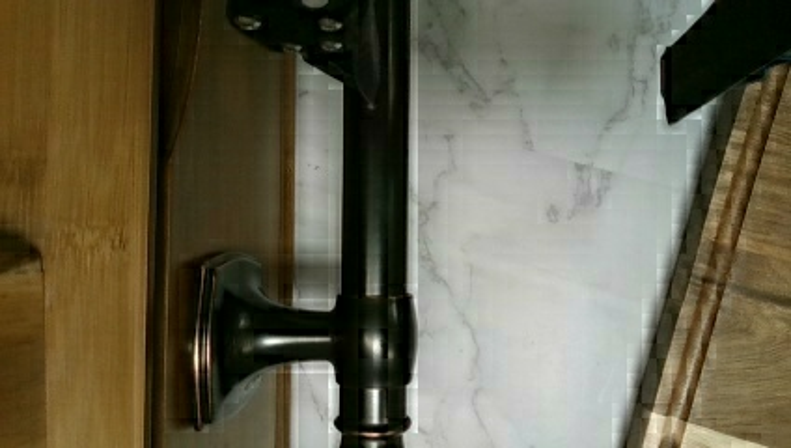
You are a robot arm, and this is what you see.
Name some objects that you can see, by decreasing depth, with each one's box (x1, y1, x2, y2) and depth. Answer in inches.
1. wooden cutting board: [629, 65, 791, 446]; 9.1 in
2. brown wooden board: [688, 80, 791, 446]; 9.1 in
3. brown wooden board: [151, 0, 295, 448]; 7.4 in
4. dark bronze towel bar: [192, 0, 416, 448]; 6.9 in
5. brown wooden board: [0, 0, 155, 448]; 5.5 in
6. wooden cutting board: [0, 231, 47, 448]; 5.2 in

